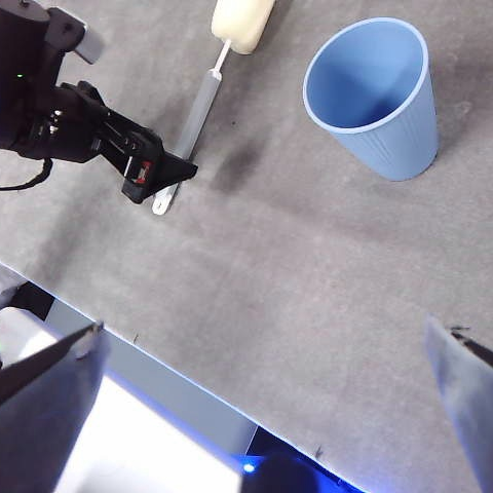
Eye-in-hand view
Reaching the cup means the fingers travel 7.6 centimetres right, 5.4 centimetres up and 26.9 centimetres forward.
